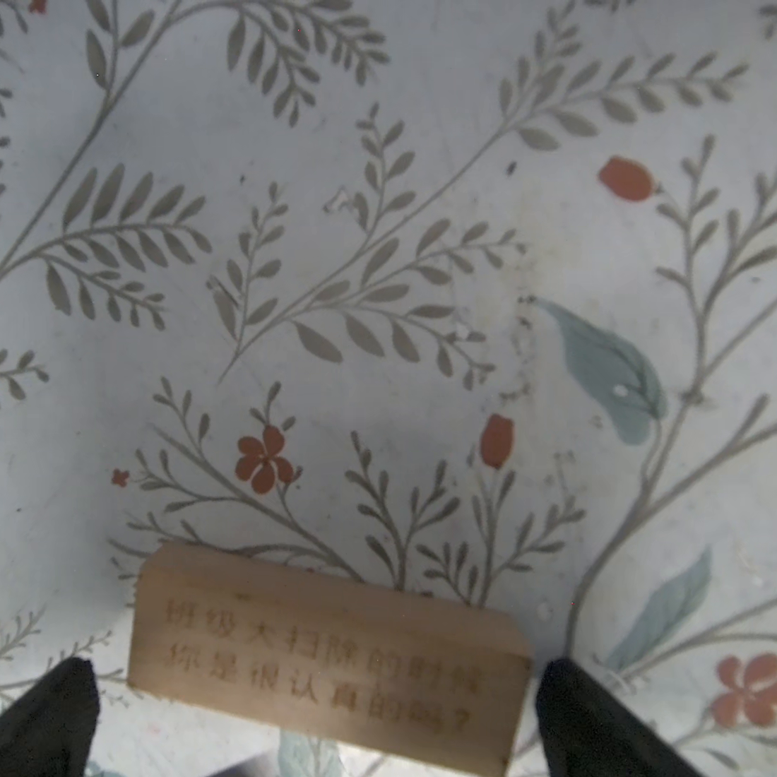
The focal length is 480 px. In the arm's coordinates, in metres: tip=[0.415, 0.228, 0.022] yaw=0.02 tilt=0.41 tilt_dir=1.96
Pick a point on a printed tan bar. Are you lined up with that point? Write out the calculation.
Printed tan bar: at (317, 655)
Spot straight below the gripper: (314, 684)
Gap right in the picture ≈ 0.001 m
Gap up in the picture ≈ 0.008 m
Picture right, in the arm's axes = (cos(yaw), sin(yaw)) = (cos(0.02), sin(0.02)) = (1.000, 0.020)
Picture up, in the arm's axes = (-sin(yaw), cos(yaw)) = (-0.020, 1.000)
Move = gap right × picture right + gap up × picture up = 0.001 × (1.000, 0.020) + 0.008 × (-0.020, 1.000) = (0.001, 0.008) m
Target = tip + move = (0.415, 0.228) + (0.001, 0.008) = (0.416, 0.236) m
Length of the move = √(0.001² + 0.008²) = 0.008 m
Lined up (within 0.02 m)? 0.008 < 0.02, so yes
